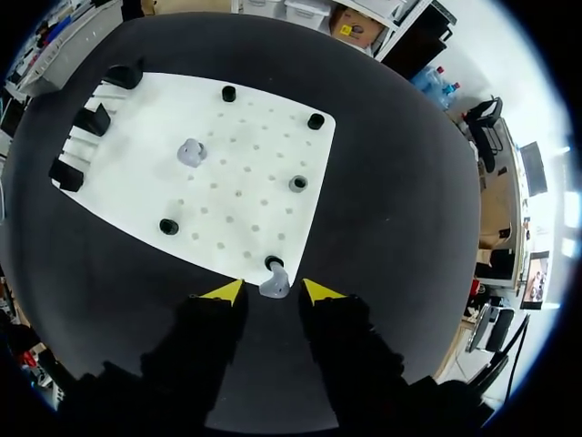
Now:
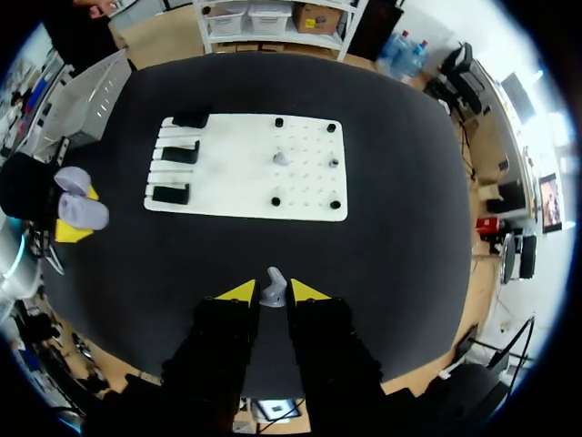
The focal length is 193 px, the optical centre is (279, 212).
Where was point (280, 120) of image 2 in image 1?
[230, 90]
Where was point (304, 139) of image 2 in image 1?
[262, 129]
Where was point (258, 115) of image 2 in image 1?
[209, 80]
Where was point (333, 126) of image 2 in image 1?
[319, 119]
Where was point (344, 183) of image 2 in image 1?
[306, 225]
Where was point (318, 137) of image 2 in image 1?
[288, 132]
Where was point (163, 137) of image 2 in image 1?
[96, 95]
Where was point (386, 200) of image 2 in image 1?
[372, 268]
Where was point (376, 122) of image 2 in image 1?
[393, 139]
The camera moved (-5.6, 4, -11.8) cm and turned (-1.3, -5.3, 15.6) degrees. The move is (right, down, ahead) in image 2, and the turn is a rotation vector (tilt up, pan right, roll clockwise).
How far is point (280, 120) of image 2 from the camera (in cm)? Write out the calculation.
Match in image 1: (230, 90)
Lens distortion: too large to triangulate
Depth ≈ 25.6 cm
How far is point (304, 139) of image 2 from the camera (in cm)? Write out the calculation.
Match in image 1: (262, 129)
Lens distortion: too large to triangulate
Depth ≈ 26.6 cm
